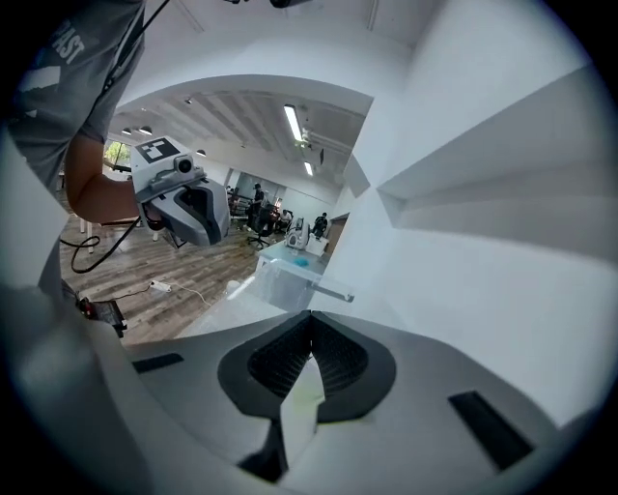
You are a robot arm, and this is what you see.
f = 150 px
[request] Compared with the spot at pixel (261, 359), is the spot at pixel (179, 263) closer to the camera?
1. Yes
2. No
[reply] 2. No
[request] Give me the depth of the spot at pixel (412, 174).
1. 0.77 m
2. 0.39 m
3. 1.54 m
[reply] 2. 0.39 m
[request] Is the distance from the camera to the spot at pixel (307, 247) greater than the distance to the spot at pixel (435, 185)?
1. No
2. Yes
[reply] 2. Yes
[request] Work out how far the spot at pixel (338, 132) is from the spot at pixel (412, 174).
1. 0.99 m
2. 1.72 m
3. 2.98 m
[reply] 3. 2.98 m
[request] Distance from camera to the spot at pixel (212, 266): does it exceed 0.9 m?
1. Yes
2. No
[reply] 1. Yes
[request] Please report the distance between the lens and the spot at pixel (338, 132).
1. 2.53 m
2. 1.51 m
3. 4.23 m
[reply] 1. 2.53 m
